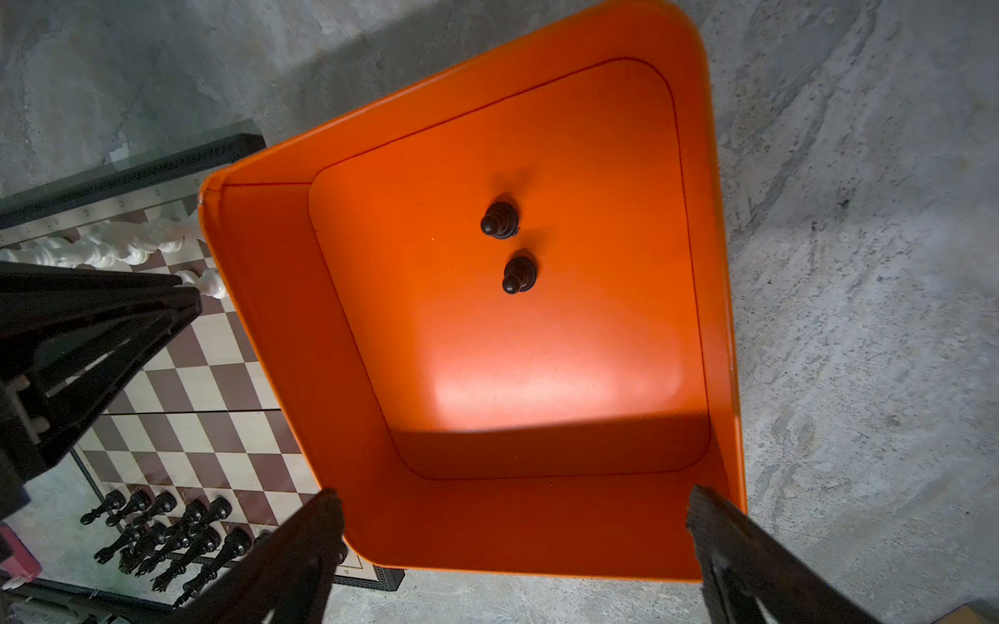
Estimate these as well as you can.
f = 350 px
From the camera's perspective, if the gripper moves sideways to knock the black pawn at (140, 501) aside, is the gripper side farthest from the black pawn its left or right?
A. right B. left
A
Hand placement for shoving the black pawn away from the gripper: left or right side of it, from the camera's view?
A. left B. right
B
